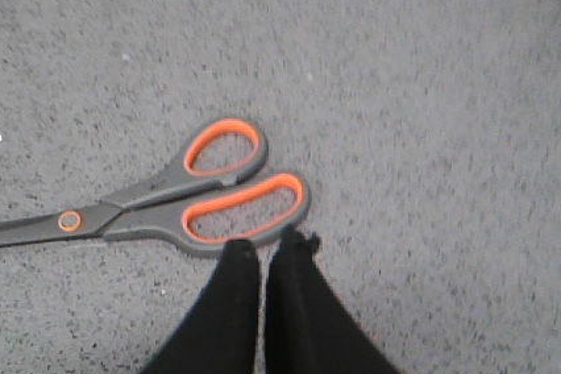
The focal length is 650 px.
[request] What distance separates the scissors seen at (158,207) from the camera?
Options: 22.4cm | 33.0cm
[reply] 33.0cm
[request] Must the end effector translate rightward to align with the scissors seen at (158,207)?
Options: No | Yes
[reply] No
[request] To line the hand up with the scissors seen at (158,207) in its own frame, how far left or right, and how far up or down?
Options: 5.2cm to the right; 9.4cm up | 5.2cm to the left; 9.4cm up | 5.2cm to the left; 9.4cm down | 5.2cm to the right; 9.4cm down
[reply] 5.2cm to the left; 9.4cm down
